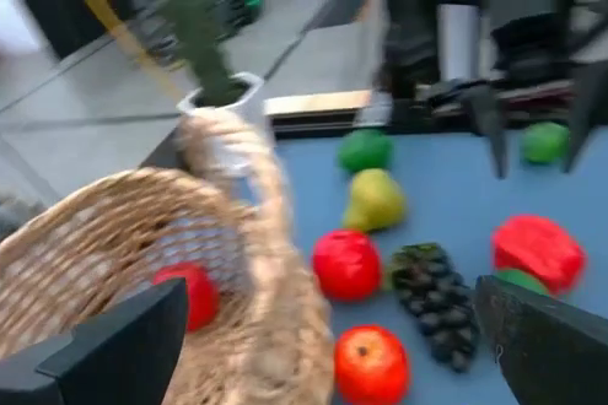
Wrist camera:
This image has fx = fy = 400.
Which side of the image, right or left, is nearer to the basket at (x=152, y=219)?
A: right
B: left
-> B
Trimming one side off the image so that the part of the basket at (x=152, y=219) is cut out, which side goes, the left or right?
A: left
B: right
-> A
